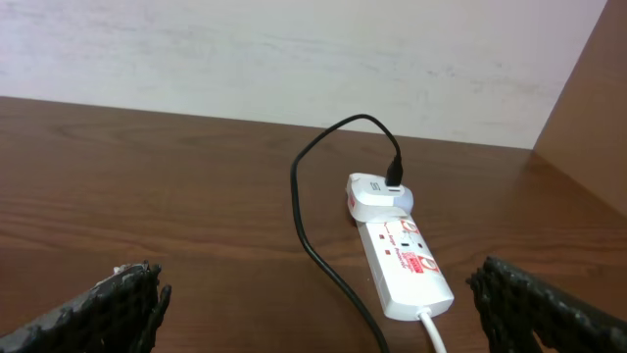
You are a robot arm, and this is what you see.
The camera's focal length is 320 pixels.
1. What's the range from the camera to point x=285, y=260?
~315mm.
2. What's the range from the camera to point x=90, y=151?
~438mm.
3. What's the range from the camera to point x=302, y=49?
~546mm.
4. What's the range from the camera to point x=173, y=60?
~544mm.
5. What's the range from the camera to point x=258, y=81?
~572mm.
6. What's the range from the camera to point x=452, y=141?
~645mm.
